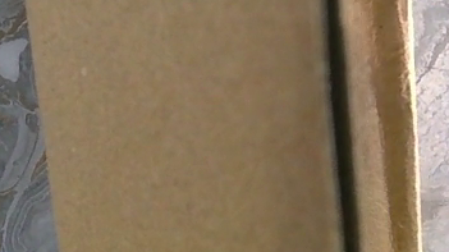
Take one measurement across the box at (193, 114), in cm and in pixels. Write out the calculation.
True span ≈ 4.7 cm
Edges: (42, 121), (414, 105)
Apparent span = √((414 − 42)² + (121 − 105)²) = 372 px
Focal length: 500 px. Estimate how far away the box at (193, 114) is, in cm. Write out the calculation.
Depth = focal length × true span ÷ apparent span = 500 × 4.7 ÷ 372 = 6.3 cm
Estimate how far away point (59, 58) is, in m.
0.06
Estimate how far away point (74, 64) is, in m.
0.06
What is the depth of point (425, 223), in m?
0.23
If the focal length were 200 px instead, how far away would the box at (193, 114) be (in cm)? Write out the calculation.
Depth = focal length × true span ÷ apparent span = 200 × 4.7 ÷ 372 = 2.5 cm
